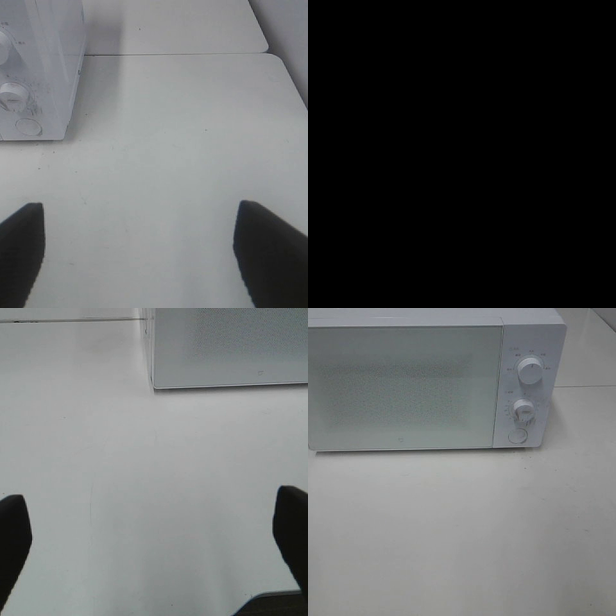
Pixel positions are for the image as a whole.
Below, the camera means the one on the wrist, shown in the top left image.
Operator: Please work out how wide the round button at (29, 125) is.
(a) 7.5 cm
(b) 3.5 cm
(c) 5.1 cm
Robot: b
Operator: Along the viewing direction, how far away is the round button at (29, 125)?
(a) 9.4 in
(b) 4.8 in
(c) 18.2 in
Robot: c
